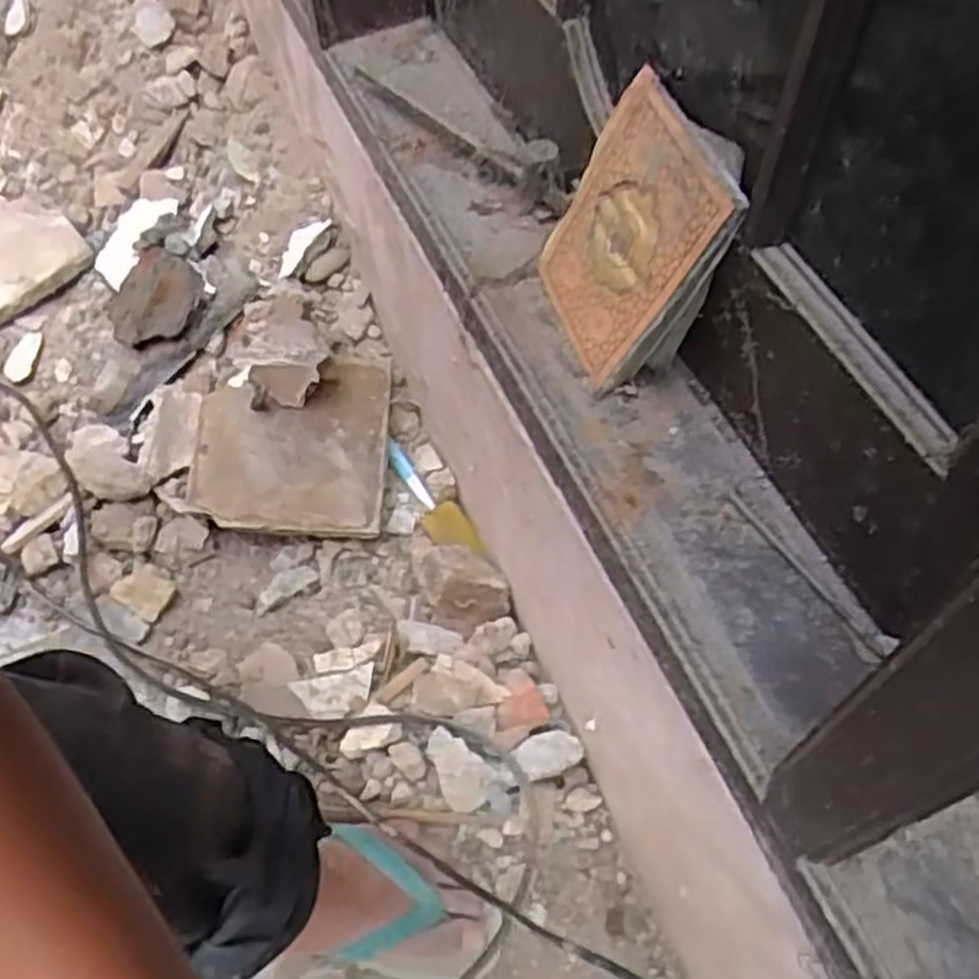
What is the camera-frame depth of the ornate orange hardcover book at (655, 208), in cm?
56.4
